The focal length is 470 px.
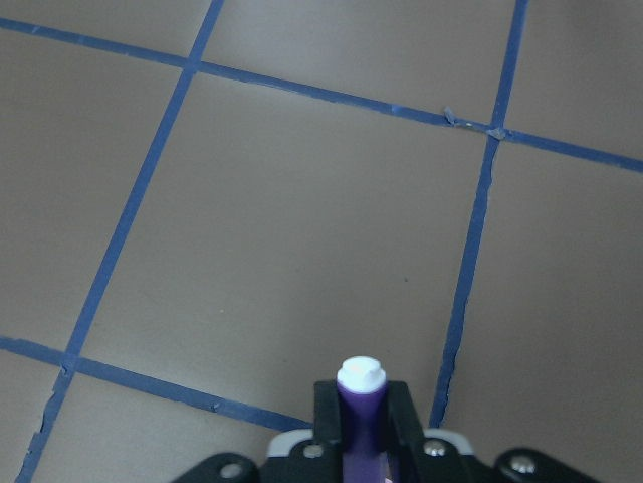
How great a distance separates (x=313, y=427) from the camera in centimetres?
12.4

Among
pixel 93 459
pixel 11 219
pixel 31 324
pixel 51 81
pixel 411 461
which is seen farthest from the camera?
pixel 51 81

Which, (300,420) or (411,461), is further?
(300,420)

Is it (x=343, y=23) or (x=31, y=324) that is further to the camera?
(x=343, y=23)

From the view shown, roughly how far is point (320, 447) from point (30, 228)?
31.4 centimetres

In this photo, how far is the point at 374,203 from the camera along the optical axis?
1.114 ft

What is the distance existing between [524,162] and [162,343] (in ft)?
0.95

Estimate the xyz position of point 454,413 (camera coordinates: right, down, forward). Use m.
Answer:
(0.083, 0.108, 0.298)

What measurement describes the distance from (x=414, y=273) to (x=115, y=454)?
0.23 meters

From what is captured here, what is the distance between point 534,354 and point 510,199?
0.11 m

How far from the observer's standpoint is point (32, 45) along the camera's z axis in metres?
0.38

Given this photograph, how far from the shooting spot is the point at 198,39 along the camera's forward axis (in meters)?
0.38

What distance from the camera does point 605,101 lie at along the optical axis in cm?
36.0

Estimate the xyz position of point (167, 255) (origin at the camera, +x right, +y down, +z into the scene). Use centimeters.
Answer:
(-11.1, 0.8, 33.1)

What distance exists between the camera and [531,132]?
1.161 feet

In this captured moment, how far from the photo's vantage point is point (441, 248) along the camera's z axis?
12.96 inches

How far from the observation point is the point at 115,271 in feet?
1.08
